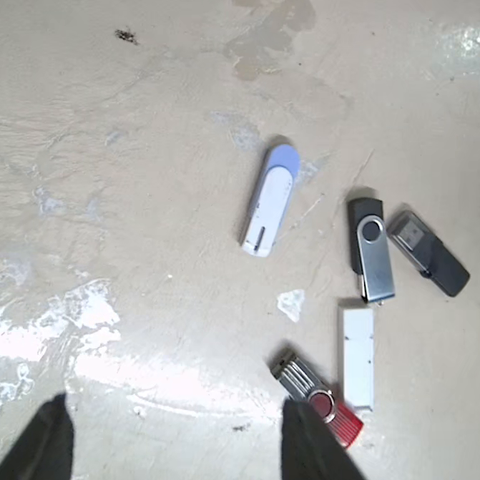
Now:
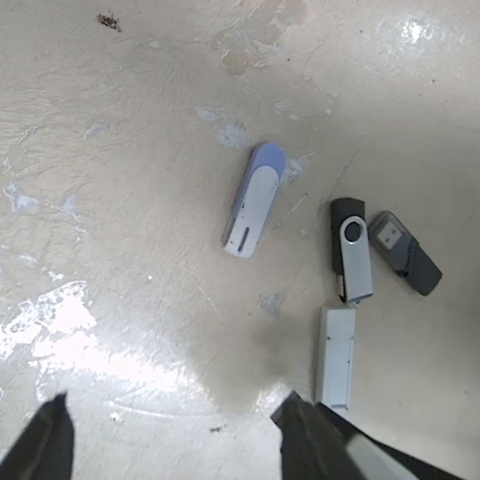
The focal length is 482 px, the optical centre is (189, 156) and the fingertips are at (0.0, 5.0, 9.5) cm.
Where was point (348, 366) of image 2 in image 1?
[369, 367]
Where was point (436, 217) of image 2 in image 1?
[461, 216]
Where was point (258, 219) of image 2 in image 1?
[273, 219]
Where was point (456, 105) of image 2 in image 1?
[477, 103]
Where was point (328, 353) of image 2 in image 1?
[347, 353]
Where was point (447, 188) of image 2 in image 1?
[471, 187]
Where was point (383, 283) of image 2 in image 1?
[407, 283]
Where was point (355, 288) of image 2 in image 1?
[376, 288]
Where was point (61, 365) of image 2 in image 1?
[88, 360]
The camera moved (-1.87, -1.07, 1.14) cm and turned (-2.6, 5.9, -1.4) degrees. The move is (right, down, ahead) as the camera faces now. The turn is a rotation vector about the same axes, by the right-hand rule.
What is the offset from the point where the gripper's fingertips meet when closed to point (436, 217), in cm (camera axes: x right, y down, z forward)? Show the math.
Same point in image 1: (461, 216)
Lens distortion: small
With the camera's turn undone = (461, 216) rotated by (2.6, -5.9, 1.4) degrees = (397, 197)
Parallax in x = 397 - 436 = -39 px
Pixels from centre = 397 - 189 = 208 px
Depth = (focal length × move right - pixels from centre × move ahead) / parallax = (482 × (-1.87) - 208 × 1.14) / (-39) = (-901.34 - 237.12) / (-39) = -1138.46 / (-39) = 29.2 cm
Right of the camera ≈ 15.0 cm
Down from the camera ≈ 3.5 cm
From the fingertips = (right, down, depth) - fingertips = (15.0, 3.5, 29.2) - (0.0, 5.0, 9.5) = (15.0, -1.5, 19.7) cm
Would the fingertips close on that exact spot? no
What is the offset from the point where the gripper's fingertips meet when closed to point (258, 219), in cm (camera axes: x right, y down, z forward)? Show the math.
Same point in image 1: (273, 219)
Lens distortion: small
With the camera's turn undone = (273, 219) rotated by (2.6, -5.9, 1.4) degrees = (221, 198)
Parallax in x = 221 - 258 = -37 px
Pixels from centre = 221 - 189 = 32 px
Depth = (focal length × move right - pixels from centre × move ahead) / parallax = (482 × (-1.87) - 32 × 1.14) / (-37) = (-901.34 - 36.48) / (-37) = -937.82 / (-37) = 25.3 cm
Right of the camera ≈ 3.6 cm
Down from the camera ≈ 3.1 cm
From the fingertips = (right, down, depth) - fingertips = (3.6, 3.1, 25.3) - (0.0, 5.0, 9.5) = (3.6, -1.9, 15.8) cm
Would the fingertips close on that exact spot? no
